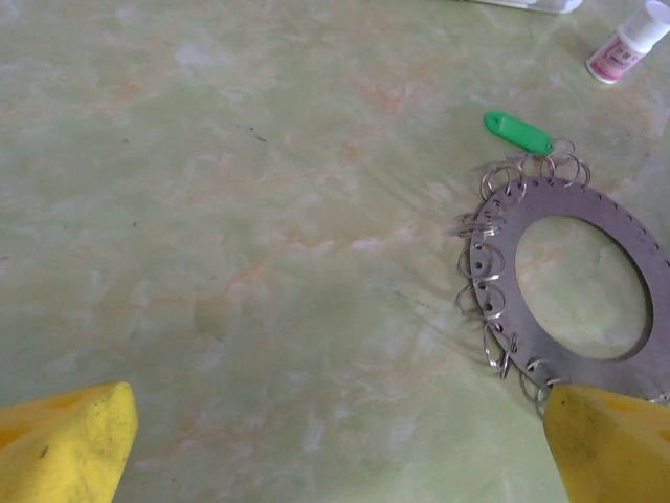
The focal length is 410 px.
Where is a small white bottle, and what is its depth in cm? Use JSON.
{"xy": [626, 50], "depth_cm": 29.4}
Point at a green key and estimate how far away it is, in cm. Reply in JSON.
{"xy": [518, 133], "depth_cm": 26.6}
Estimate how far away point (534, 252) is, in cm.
23.3
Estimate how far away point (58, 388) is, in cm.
15.5
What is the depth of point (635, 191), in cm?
27.4
